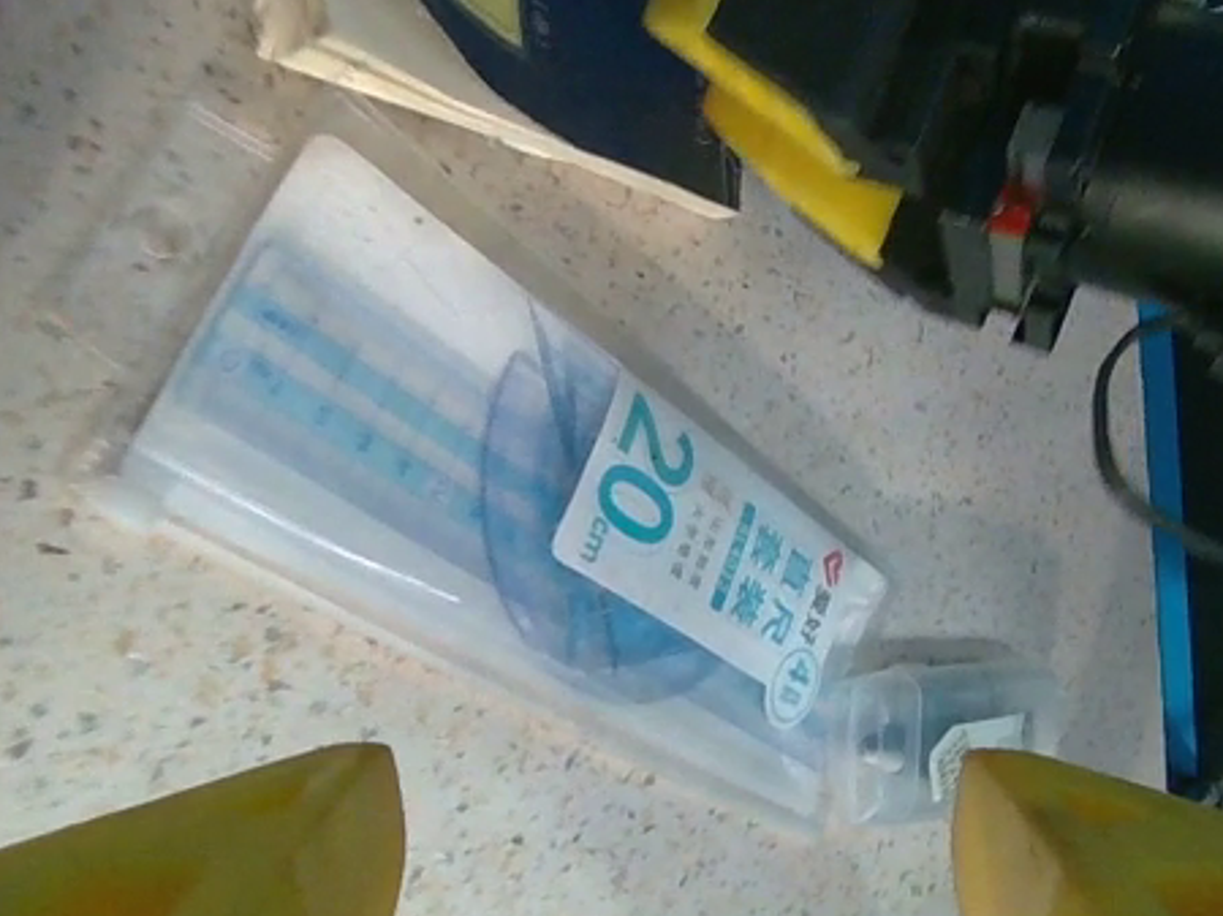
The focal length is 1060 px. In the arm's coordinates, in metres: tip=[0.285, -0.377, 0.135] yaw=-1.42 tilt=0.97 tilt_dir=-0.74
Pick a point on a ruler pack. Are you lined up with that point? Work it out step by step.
Ruler pack: pixel (504, 496)
Where the gripper would land if lowered straight down: (133, 660)
Error right in the image ≈ 0.076 m
Error up in the image ≈ 0.027 m
Image right, in the arm's axes = (cos(yaw), sin(yaw)) = (cos(-1.42), sin(-1.42)) = (0.150, -0.989)
Image up, in the arm's axes = (-sin(yaw), cos(yaw)) = (0.989, 0.150)
Move = error right × image right + error up × image up = 0.076 × (0.150, -0.989) + 0.027 × (0.989, 0.150) = (0.038, -0.071) m
Target = tip + move = (0.285, -0.377) + (0.038, -0.071) = (0.323, -0.448) m
Length of the move = √(0.038² + (-0.071)²) = 0.081 m
Lined up (within 0.02 m)? 0.081 ≥ 0.02, so no
